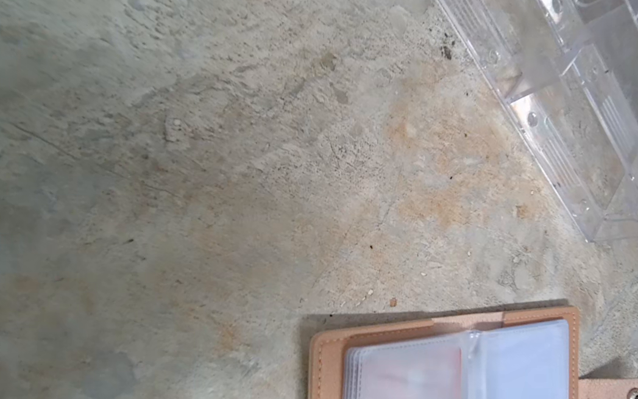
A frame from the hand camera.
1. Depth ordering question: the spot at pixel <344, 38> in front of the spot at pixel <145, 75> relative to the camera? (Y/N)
N
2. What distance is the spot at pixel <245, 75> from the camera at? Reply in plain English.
It's about 15cm away.
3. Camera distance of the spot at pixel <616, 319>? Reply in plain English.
23cm from the camera.
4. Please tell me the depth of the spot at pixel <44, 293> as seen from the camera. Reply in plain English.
Depth: 13cm.
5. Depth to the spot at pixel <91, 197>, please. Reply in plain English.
Roughly 13cm.
